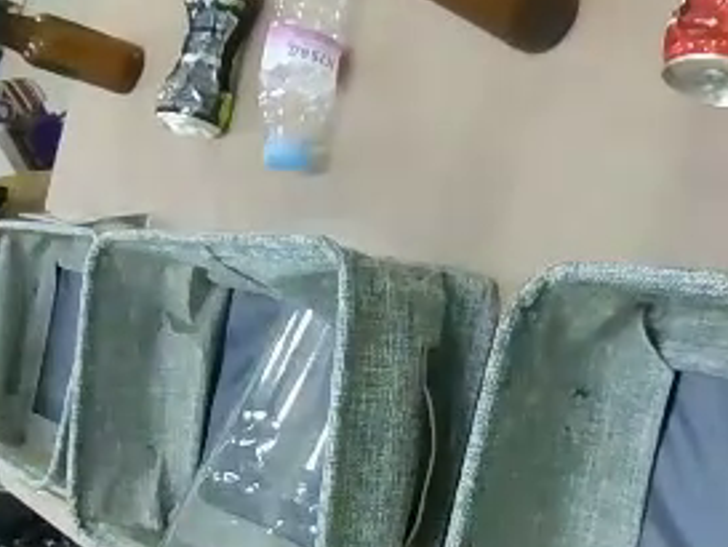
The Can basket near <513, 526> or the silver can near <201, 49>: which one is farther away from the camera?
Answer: The silver can.
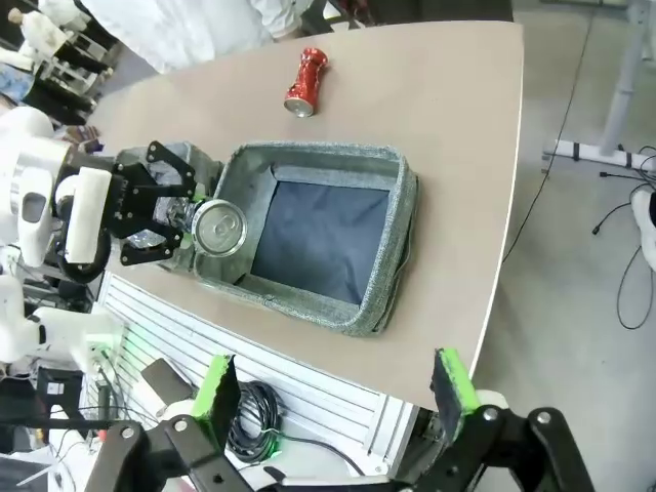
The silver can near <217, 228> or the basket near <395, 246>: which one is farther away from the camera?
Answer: The basket.
